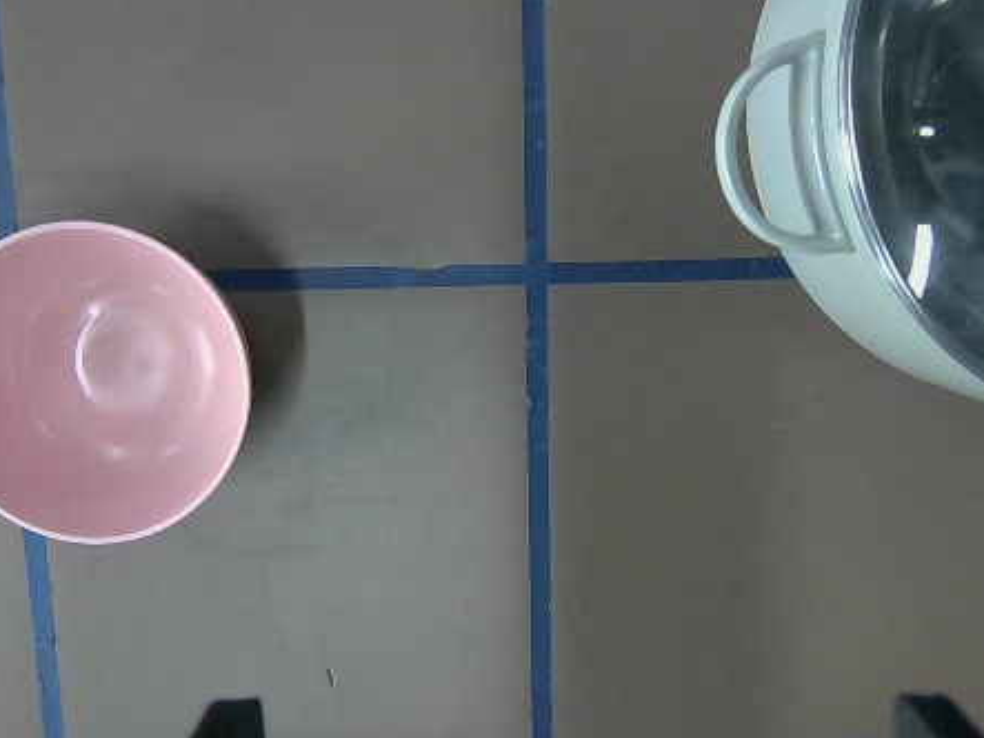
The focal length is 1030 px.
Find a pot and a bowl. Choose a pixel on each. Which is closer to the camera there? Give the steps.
Pot: pixel (967, 87), depth: about 40.8 cm
Bowl: pixel (83, 358), depth: about 46.8 cm
Depths: 40.8 < 46.8
Closer to the camera: pot
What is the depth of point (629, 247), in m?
0.466
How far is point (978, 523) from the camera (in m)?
0.483
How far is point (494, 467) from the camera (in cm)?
48.3
